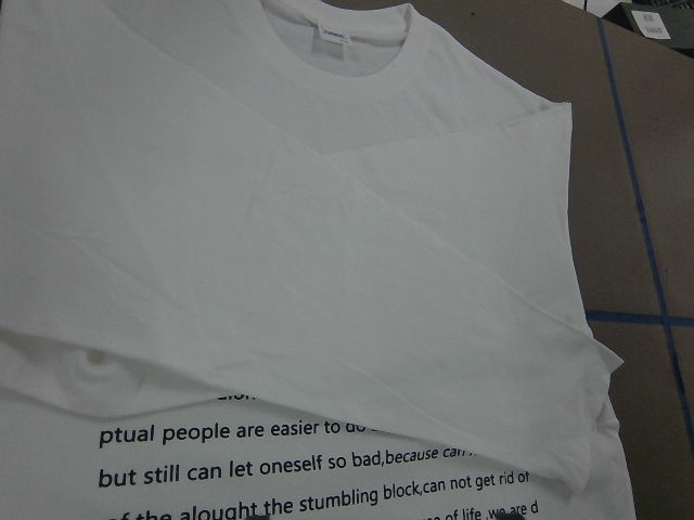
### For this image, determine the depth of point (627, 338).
497 millimetres

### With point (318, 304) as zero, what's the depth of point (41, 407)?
-88 millimetres

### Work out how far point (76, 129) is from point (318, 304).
194 millimetres

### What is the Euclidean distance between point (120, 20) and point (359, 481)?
360 millimetres

